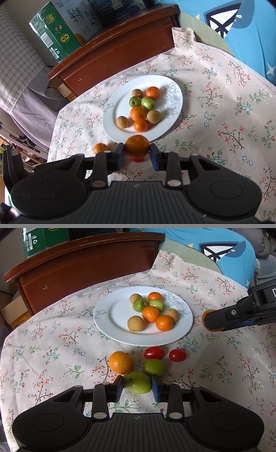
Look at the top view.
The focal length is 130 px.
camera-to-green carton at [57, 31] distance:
263 mm
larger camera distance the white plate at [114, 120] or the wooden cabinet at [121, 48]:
the wooden cabinet
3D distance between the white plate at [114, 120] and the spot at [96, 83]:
211 mm
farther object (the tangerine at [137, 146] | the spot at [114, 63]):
the spot at [114, 63]
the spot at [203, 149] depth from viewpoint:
190 mm
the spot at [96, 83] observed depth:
447 mm
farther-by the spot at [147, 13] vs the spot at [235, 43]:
133 mm
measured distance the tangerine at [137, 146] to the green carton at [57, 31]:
392 mm
